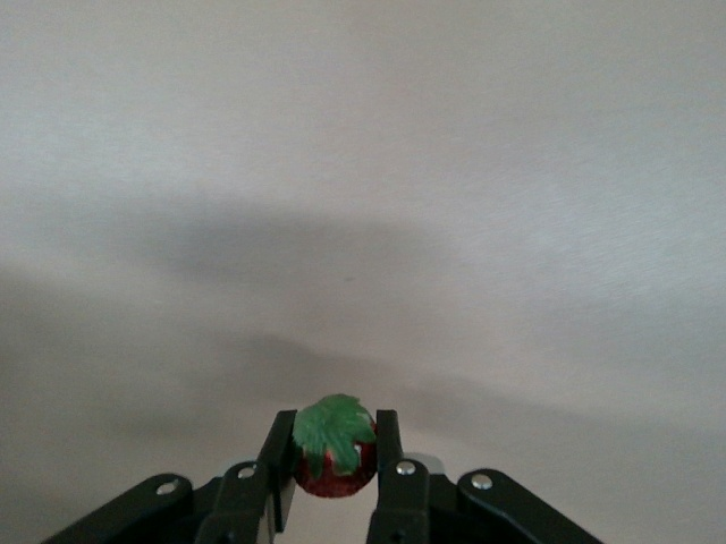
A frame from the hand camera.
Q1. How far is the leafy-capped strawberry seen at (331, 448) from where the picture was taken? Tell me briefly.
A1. Approximately 128 mm.

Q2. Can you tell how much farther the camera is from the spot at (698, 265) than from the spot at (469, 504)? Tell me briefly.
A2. Roughly 100 mm.

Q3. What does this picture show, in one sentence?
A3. A black gripper pinches a strawberry with a green leafy top in front of a plain, softly shadowed pale surface.

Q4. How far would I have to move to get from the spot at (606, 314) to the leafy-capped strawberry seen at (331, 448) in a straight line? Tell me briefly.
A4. I'd say 154 mm.

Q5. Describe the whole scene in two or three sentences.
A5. A black two-fingered gripper at the bottom of the view holds a red strawberry with a green leafy cap between its fingertips. Behind it is a plain, pale greyish surface with soft shadows across it. Nothing else is clearly visible.

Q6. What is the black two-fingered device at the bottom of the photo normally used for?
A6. Gripping and picking up objects

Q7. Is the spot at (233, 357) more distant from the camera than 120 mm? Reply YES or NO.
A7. YES

